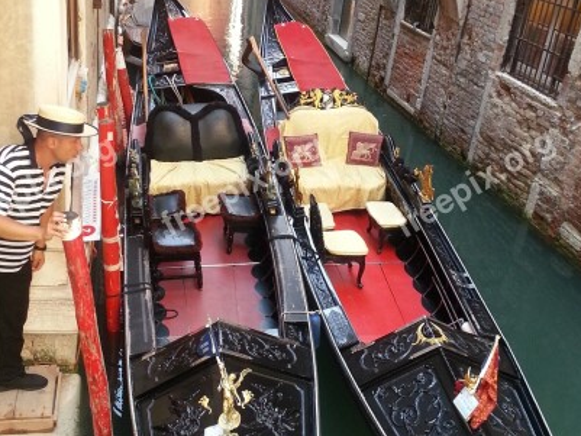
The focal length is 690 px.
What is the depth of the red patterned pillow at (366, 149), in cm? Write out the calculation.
Edge pixels: (347, 148), (381, 148)
Physical size ~ 23.6 cm
Apparent size = 381 - 347 = 34 px
Depth = focal length * physical size / apparent size = 690 * 23.6 / 34 = 478.9 cm
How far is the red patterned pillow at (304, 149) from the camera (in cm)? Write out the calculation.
Edge pixels: (285, 151), (319, 151)
Physical size ~ 23.3 cm
Apparent size = 319 - 285 = 34 px
Depth = focal length * physical size / apparent size = 690 * 23.3 / 34 = 472.9 cm
